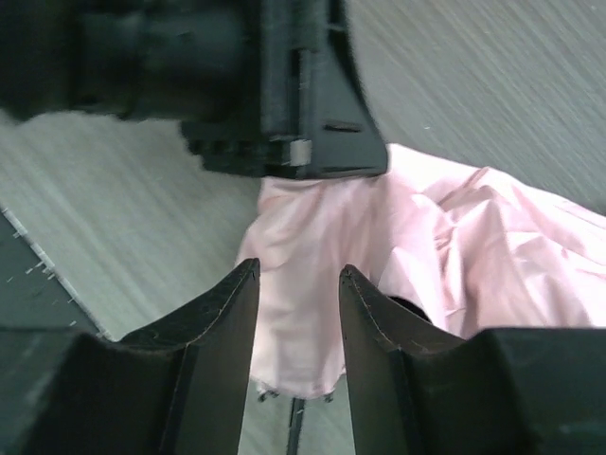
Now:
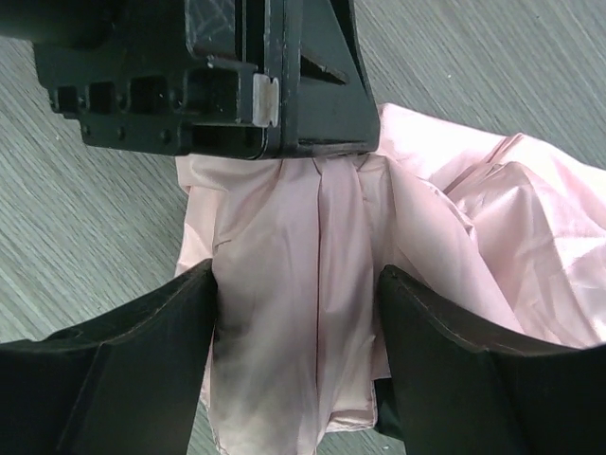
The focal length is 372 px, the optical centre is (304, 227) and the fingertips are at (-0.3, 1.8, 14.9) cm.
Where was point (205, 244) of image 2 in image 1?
[264, 239]
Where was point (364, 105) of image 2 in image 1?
[373, 144]
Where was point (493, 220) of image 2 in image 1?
[471, 222]
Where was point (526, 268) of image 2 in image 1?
[490, 253]
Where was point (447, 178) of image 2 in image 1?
[437, 194]
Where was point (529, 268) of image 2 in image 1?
[491, 253]
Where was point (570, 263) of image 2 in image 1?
[514, 248]
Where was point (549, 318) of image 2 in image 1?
[500, 284]
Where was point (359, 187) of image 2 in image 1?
[368, 201]
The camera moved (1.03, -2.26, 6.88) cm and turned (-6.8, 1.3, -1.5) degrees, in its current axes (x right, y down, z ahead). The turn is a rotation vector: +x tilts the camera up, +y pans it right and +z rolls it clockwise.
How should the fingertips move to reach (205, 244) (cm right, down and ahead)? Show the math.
Match in image 1: (264, 239)
Lens distortion: small
Corrected for the turn = (264, 239) rotated by (6.8, -1.3, 1.5) degrees = (256, 194)
Disparity in x = 256 - 205 = 51 px
Pixels from centre = 256 - 304 = -48 px
Depth = (focal length * move right - pixels from centre * move ahead) / disparity = (372 * 1.03 - (-48) * 6.88) / 51 = (383.16 - (-330.24)) / 51 = 713.4 / 51 = 14.0 cm
Right of the camera = (x - centre x) * depth / focal length = (205 - 304) * 14.0 / 372 = -3.7 cm
Down from the camera = (y - centre y) * depth / focal length = (244 - 227) * 14.0 / 372 = 0.6 cm
Offset = (right, down, depth) - fingertips = (-3.7, 0.6, 14.0) - (-0.3, 1.8, 14.9) = (-3.4, -1.2, -0.9) cm
Between the fingers? maybe
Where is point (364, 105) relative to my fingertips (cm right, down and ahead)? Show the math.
Match in image 1: (373, 144)
Lens distortion: small
Corrected for the turn = (373, 144) rotated by (6.8, -1.3, 1.5) degrees = (369, 98)
Disparity in y = 98 - 105 = -7 px, too small to triangulate
Estimated depth: about 13.0 cm
Right of the camera = (x - centre x) * depth / focal length = (364 - 304) * 13.0 / 372 = 2.1 cm
Down from the camera = (y - centre y) * depth / focal length = (105 - 227) * 13.0 / 372 = -4.3 cm
Offset = (right, down, depth) - fingertips = (2.1, -4.3, 13.0) - (-0.3, 1.8, 14.9) = (2.4, -6.1, -1.9) cm
Between the fingers? no
